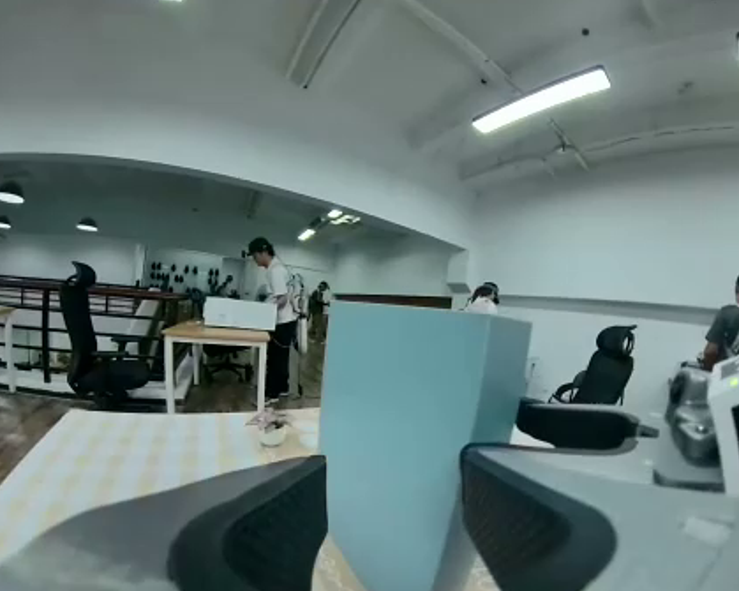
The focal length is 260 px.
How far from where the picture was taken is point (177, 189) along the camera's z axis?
16.703 feet

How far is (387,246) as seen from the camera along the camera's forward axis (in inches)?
222.29

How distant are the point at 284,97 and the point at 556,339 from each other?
389.2 centimetres

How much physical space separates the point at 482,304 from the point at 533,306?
2.994 ft

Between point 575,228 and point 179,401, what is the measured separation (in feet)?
14.120

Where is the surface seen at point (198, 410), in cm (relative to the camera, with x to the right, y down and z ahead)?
(-151.3, 96.3, 201.0)

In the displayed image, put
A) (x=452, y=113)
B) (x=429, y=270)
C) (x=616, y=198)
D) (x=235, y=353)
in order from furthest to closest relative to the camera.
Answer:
(x=429, y=270)
(x=235, y=353)
(x=452, y=113)
(x=616, y=198)

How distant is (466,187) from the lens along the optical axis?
11.935 feet

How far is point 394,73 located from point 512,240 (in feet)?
7.774

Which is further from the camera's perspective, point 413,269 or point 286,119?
point 413,269

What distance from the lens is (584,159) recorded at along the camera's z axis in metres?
2.283

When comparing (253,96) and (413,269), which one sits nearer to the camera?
(253,96)

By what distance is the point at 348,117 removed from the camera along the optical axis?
2.757 meters

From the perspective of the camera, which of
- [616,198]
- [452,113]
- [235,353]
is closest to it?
[616,198]

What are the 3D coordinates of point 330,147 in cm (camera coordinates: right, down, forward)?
(-42.7, -158.1, 268.8)

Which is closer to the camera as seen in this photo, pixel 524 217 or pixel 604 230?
pixel 604 230

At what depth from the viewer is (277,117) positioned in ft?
7.865

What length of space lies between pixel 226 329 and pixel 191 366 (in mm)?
1347

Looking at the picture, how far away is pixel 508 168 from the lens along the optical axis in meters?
2.955

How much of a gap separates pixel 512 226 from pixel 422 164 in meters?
1.413

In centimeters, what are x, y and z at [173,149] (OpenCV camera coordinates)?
(-173.0, -131.3, 197.1)

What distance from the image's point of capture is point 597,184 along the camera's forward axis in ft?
7.332

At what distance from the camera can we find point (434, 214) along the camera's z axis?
3.367 m
